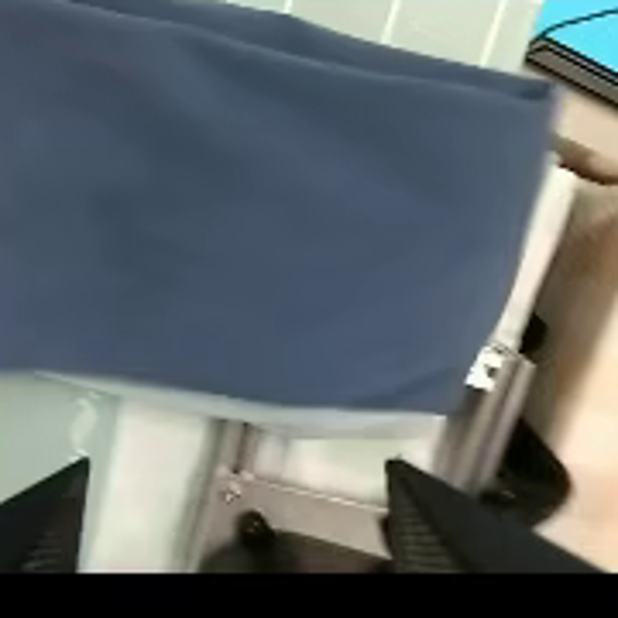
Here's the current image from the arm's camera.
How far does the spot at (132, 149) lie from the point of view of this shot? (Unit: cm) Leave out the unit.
37.2
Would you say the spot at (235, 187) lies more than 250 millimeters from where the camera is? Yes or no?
Yes
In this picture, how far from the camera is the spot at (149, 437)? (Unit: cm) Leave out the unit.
45.0
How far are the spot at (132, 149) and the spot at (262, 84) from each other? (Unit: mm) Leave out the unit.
69
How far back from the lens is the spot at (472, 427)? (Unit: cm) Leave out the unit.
48.7
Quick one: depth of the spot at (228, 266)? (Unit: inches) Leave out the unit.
15.3
